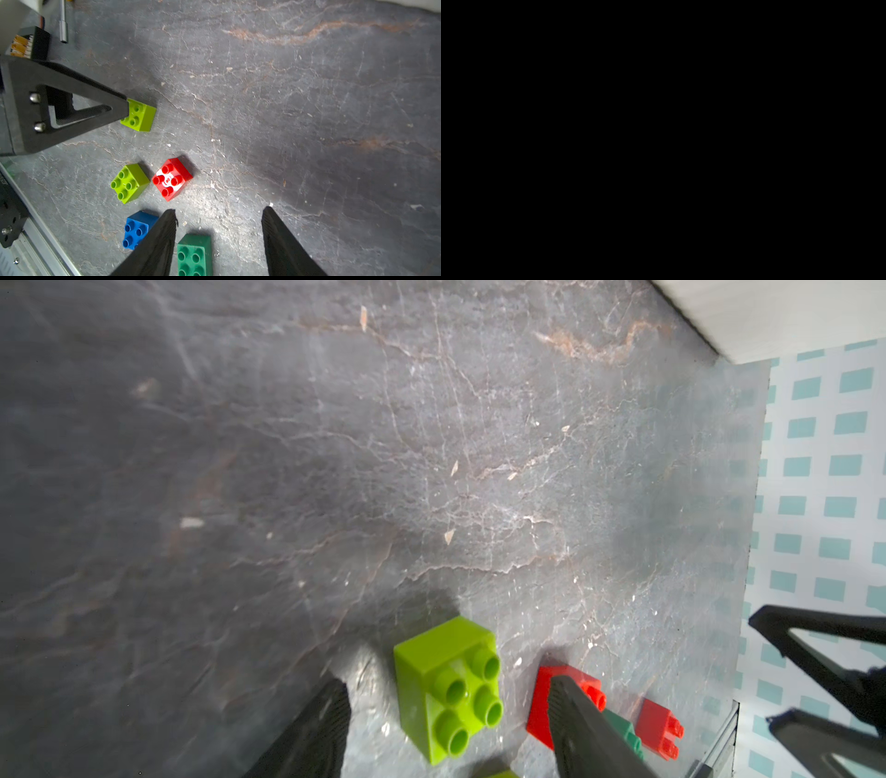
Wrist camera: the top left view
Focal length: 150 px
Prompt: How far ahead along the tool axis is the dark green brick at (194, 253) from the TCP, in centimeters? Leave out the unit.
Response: 2.7

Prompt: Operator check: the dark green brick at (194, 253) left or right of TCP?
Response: left

